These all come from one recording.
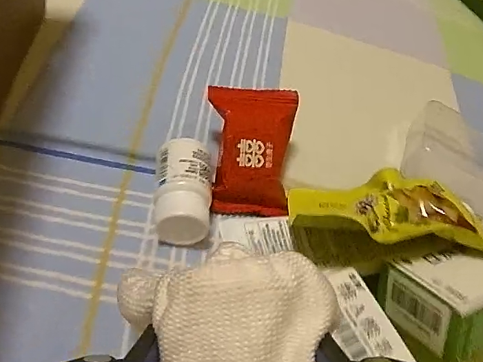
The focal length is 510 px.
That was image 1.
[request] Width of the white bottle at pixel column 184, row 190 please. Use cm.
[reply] 2.6 centimetres
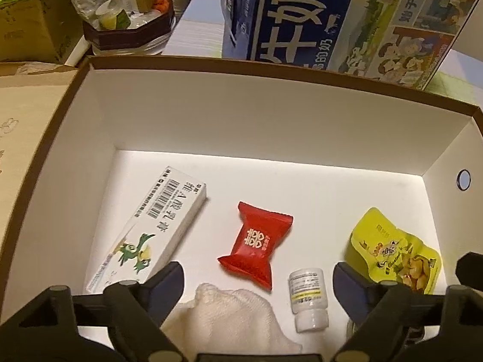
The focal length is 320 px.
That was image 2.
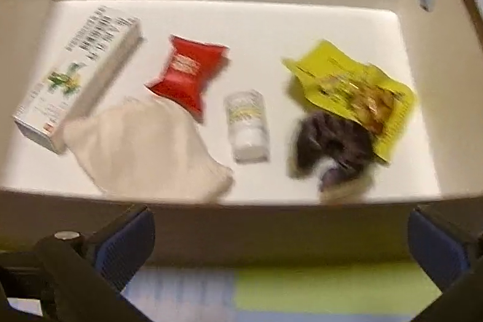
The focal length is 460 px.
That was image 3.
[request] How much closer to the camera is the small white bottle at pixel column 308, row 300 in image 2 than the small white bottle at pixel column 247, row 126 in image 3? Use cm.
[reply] 8.9 centimetres
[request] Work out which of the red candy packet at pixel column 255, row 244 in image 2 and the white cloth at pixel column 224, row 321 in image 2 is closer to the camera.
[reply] the white cloth
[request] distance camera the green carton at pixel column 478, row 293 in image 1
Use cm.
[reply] 20.2 centimetres
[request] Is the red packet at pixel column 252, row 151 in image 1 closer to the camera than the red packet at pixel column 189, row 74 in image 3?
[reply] yes
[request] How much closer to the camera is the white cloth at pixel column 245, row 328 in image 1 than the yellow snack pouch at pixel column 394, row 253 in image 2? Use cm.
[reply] 12.5 centimetres
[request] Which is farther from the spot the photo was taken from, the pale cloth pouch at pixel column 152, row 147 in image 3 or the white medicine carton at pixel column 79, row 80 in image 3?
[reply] the white medicine carton
